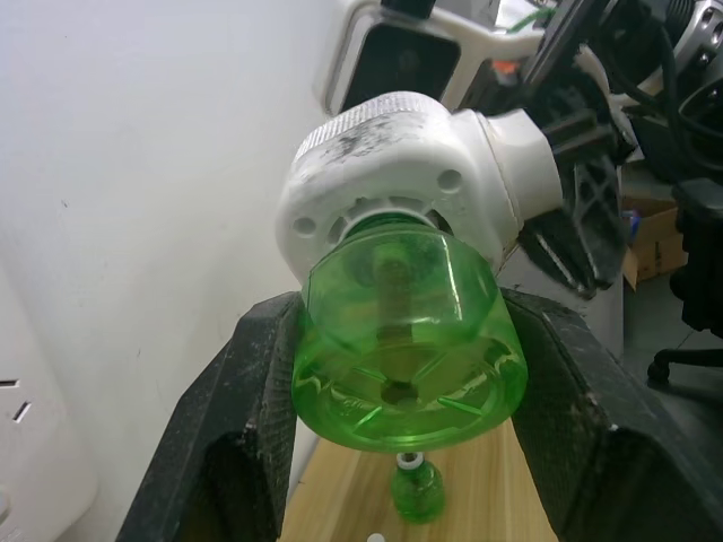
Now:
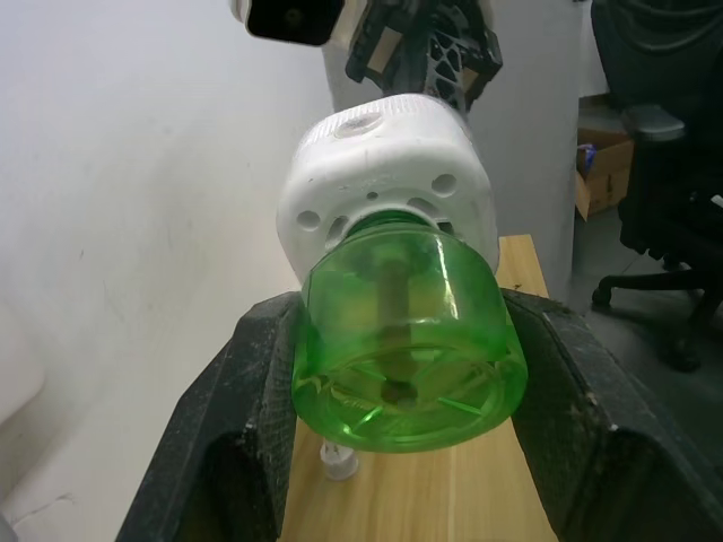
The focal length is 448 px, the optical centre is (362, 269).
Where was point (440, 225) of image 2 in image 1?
moved
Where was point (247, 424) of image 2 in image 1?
on the gripper
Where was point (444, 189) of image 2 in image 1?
moved
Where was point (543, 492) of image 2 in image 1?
on the gripper
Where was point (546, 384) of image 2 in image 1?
on the gripper
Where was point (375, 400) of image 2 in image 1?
on the gripper
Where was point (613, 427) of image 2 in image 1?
on the gripper
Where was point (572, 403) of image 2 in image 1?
on the gripper
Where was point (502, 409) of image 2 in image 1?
on the gripper
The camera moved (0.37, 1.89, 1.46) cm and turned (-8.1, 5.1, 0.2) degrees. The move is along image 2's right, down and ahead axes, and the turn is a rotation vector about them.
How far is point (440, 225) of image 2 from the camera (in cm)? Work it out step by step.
Same point in image 1: it moved, so can't triangulate
Estimated depth ~ 10.5 cm
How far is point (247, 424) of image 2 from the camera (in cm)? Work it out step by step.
Same point in image 1: it moves with the camera, so can't triangulate
Estimated depth ~ 5.8 cm
